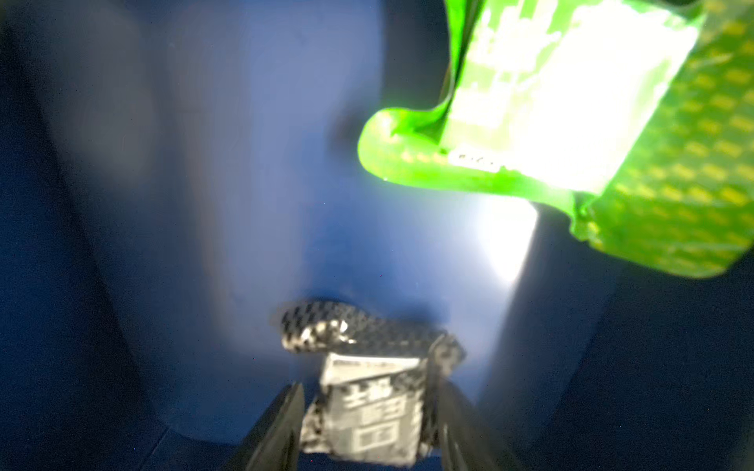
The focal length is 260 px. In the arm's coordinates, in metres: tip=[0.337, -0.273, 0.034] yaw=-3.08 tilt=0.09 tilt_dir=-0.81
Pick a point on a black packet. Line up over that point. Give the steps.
Black packet: pixel (367, 415)
Going straight down, the gripper lands at: (372, 389)
Offset right in the image ≈ -0.001 m
Offset up in the image ≈ -0.003 m
Image right, in the arm's axes = (cos(yaw), sin(yaw)) = (cos(-3.08), sin(-3.08)) = (-0.998, -0.062)
Image up, in the arm's axes = (-sin(yaw), cos(yaw)) = (0.062, -0.998)
Move = offset right × image right + offset up × image up = -0.001 × (-0.998, -0.062) + (-0.003) × (0.062, -0.998) = (0.001, 0.003) m
New position = tip + move = (0.337, -0.273) + (0.001, 0.003) = (0.338, -0.270) m
Length of the move = √(0.001² + 0.003²) = 0.003 m
Lined up to begin with (within 0.02 m)? 0.003 < 0.02, so yes
